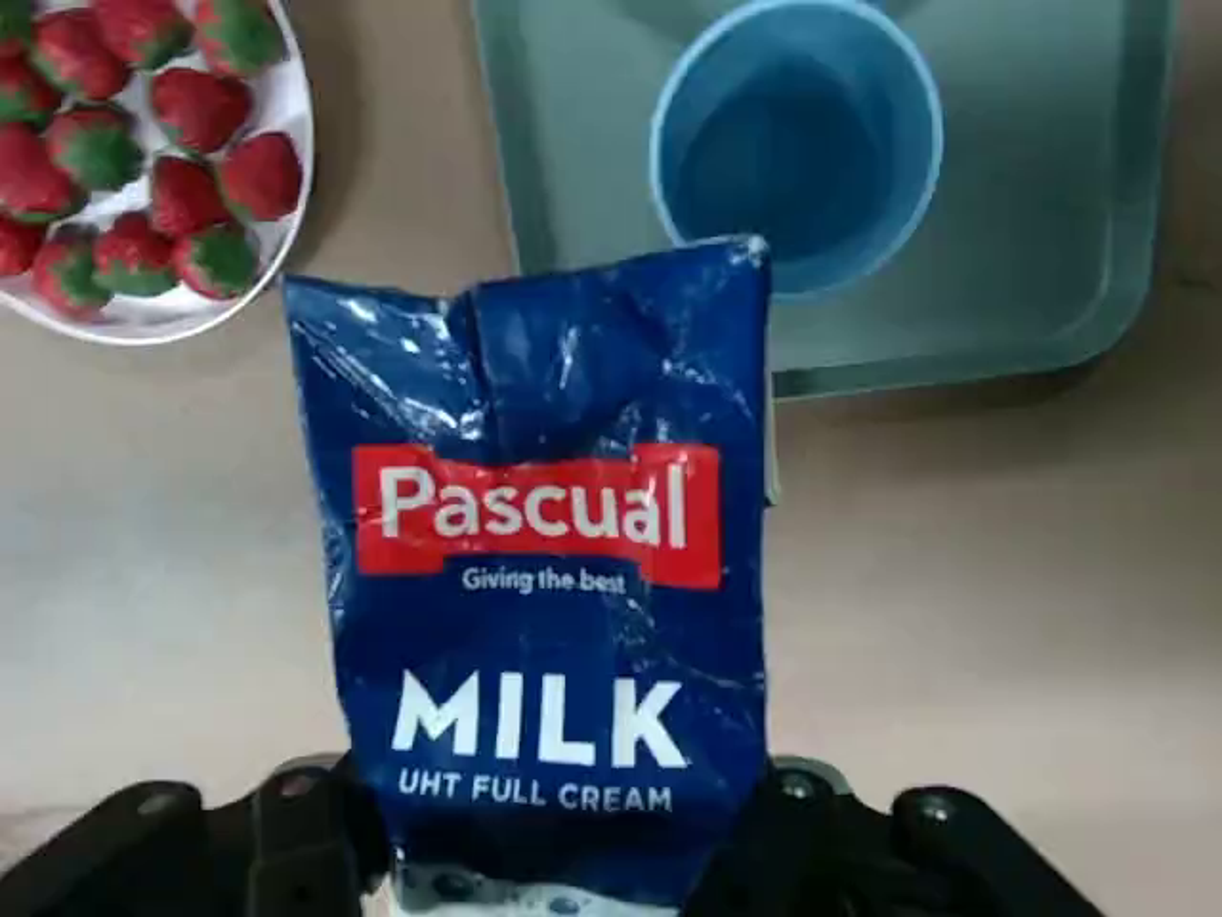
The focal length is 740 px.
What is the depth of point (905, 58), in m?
0.193
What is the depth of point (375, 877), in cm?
11.1
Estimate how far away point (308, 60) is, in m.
0.303
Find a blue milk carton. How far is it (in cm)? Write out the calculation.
Location: (556, 612)
Edge pixels: (328, 606), (760, 568)
Span in the image = sqrt((760 - 328)^2 + (606 - 568)^2) = 434 px
Actual span: about 6.1 cm
Distance from the camera = focal length * actual span / span in the image = 740 * 6.1 / 434 = 10.4 cm
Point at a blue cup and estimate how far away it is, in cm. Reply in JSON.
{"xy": [797, 161], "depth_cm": 29.0}
